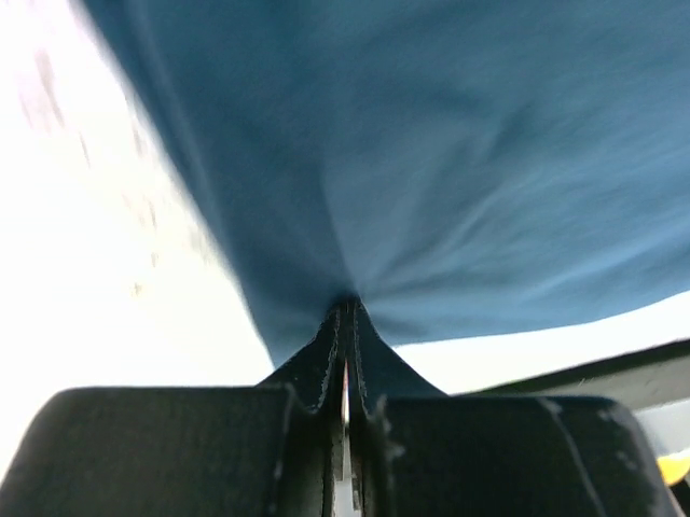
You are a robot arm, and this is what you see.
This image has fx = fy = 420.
> Taking the surface at (287, 24) as the closer one, how much farther is the blue cloth at pixel (431, 162)?
about 1.3 inches
> In this image, which is closer: the surface at (252, 80) or the surface at (618, 259)?
the surface at (252, 80)
> Can you see whether the surface at (556, 305) or the surface at (251, 17) is farther from the camera?
the surface at (556, 305)
> distance from camera to the surface at (496, 350)?
about 8.8 inches
> Determine whether the surface at (86, 192) is positioned at a distance of less than 6 inches from the camera.
yes
> Estimate the distance that separates the blue cloth at pixel (431, 162) and the surface at (252, 80).
about 2.0 inches
> How distant is the surface at (618, 259) from the surface at (287, 24)?
about 6.0 inches
